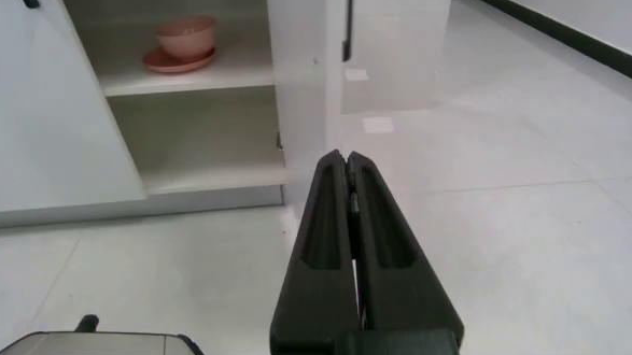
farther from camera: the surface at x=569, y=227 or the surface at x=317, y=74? As for the surface at x=569, y=227 and the surface at x=317, y=74, the farther away is the surface at x=569, y=227.
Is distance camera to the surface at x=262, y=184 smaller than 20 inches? No.
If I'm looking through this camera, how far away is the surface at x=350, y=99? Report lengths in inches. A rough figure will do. Along the camera's viewing axis, the surface at x=350, y=99 is 55 inches out.
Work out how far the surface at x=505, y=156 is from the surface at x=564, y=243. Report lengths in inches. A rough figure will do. Straight-line distance, the surface at x=505, y=156 to the surface at x=564, y=243: 14 inches.
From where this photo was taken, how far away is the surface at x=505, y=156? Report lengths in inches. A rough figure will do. The picture puts the surface at x=505, y=156 at a depth of 46 inches.
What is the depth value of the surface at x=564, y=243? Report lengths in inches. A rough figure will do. The surface at x=564, y=243 is at a depth of 36 inches.
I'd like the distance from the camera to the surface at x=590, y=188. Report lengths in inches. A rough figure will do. The surface at x=590, y=188 lies at roughly 41 inches from the camera.
